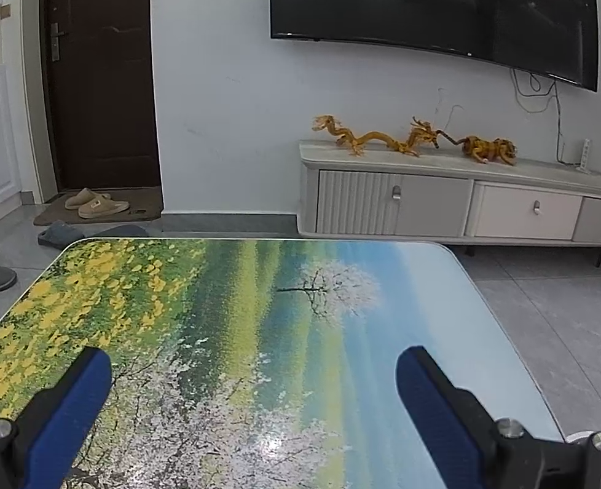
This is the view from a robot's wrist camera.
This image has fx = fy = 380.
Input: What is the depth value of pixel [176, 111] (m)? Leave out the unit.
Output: 1.4
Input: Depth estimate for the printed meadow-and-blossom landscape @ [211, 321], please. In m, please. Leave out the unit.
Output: 0.4
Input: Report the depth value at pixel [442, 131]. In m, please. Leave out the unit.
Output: 1.4
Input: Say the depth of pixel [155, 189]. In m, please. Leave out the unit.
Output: 2.1
